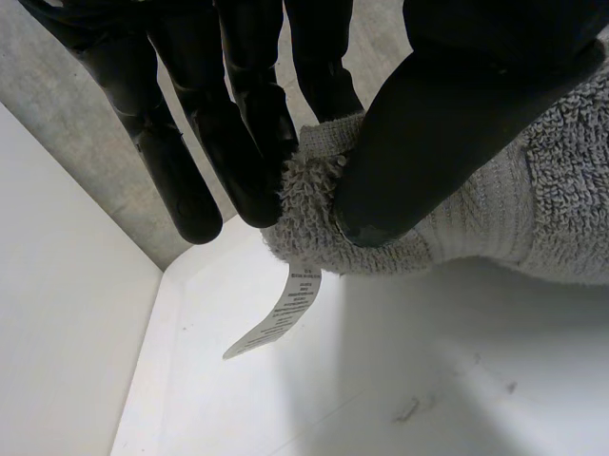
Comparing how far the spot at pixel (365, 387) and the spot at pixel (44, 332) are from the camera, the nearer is the spot at pixel (365, 387).
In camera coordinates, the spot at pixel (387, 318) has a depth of twenty-seven centimetres.
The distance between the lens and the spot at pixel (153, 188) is sixty-nine centimetres.
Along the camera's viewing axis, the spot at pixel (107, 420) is thirty-seven centimetres out.
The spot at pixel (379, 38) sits sixty-nine centimetres from the camera.
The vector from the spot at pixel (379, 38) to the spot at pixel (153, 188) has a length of fifty centimetres.
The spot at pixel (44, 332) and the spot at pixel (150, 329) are sixteen centimetres apart.
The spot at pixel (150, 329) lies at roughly fifty-two centimetres from the camera.
